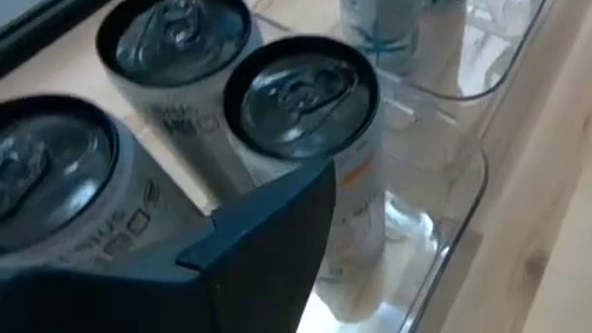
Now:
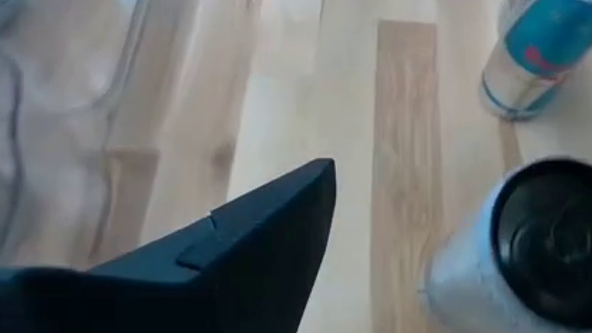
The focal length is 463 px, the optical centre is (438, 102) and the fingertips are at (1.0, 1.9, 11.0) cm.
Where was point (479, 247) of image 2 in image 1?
out of view
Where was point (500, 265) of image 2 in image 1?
out of view
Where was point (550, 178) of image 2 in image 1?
out of view
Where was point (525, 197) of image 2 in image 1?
out of view
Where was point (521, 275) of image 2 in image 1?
out of view
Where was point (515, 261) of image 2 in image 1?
out of view
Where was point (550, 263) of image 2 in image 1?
out of view
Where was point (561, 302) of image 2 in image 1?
out of view
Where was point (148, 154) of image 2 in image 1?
[474, 233]
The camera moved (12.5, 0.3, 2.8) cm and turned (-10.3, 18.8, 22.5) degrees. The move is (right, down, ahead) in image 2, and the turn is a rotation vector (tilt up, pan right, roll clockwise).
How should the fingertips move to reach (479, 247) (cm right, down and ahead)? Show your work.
Match in image 1: out of view, so can't triangulate
Depth by eye ~ 15.4 cm
Right of the camera = (x - centre x) * depth / focal length = (479 - 438) * 15.4 / 463 = 1.4 cm
Down from the camera = (y - centre y) * depth / focal length = (247 - 102) * 15.4 / 463 = 4.8 cm
From the fingertips = (right, down, depth) - fingertips = (1.4, 4.8, 15.4) - (1.0, 1.9, 11.0) = (0.4, 2.9, 4.4) cm
Between the fingers? no
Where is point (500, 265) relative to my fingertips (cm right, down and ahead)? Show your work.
Match in image 1: out of view, so can't triangulate
Depth by eye ~ 13.9 cm
Right of the camera = (x - centre x) * depth / focal length = (500 - 438) * 13.9 / 463 = 1.9 cm
Down from the camera = (y - centre y) * depth / focal length = (265 - 102) * 13.9 / 463 = 4.9 cm
From the fingertips = (right, down, depth) - fingertips = (1.9, 4.9, 13.9) - (1.0, 1.9, 11.0) = (0.9, 3.0, 2.9) cm
Between the fingers? no
